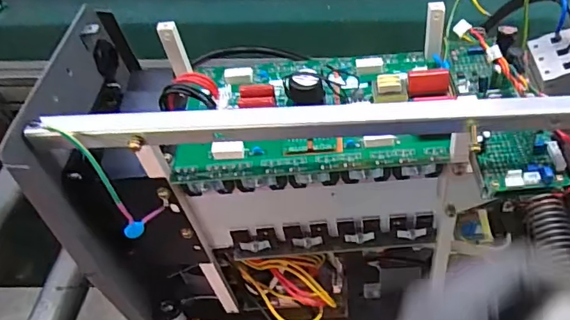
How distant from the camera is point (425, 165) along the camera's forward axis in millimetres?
345

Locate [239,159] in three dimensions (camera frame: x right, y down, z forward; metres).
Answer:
(-0.030, 0.000, 0.368)

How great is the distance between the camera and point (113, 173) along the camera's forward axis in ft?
1.29

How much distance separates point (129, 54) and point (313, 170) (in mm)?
228

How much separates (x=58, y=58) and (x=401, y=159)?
0.26 m

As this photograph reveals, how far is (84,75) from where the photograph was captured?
1.391ft

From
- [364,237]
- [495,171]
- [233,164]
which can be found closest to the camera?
[495,171]

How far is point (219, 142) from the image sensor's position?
14.51 inches

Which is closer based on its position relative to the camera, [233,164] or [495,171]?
[495,171]

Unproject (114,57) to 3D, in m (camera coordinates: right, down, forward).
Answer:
(-0.143, -0.087, 0.456)

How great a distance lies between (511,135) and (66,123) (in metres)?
0.31

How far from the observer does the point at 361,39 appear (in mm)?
898

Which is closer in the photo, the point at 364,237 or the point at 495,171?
the point at 495,171

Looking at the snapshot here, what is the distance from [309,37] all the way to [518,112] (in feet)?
2.07

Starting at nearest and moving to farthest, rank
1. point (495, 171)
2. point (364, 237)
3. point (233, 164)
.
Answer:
point (495, 171) → point (233, 164) → point (364, 237)

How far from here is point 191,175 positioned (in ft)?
1.20

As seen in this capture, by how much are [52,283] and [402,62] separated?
0.49 m

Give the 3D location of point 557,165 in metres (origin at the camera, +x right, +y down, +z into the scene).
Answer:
(0.199, 0.004, 0.323)

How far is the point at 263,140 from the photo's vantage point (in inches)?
14.53

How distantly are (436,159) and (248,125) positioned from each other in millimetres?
143

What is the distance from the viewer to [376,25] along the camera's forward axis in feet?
2.92

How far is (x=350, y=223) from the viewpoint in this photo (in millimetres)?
416

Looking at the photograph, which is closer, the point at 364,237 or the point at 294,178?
the point at 294,178
